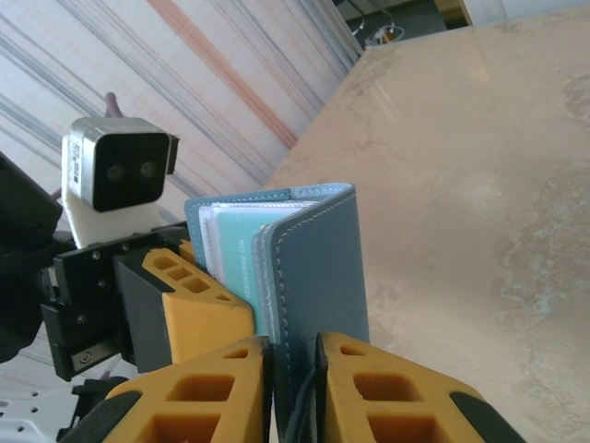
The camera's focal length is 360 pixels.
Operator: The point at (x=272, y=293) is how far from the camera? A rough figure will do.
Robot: 8 centimeters
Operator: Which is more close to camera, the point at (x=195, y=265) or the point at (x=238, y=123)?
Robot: the point at (x=195, y=265)
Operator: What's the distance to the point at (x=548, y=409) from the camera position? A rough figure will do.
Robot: 26 centimeters
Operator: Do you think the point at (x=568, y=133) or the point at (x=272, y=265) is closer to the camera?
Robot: the point at (x=272, y=265)
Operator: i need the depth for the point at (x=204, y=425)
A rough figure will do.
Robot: 6 centimeters
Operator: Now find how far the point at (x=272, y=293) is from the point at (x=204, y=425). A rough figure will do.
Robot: 3 centimeters
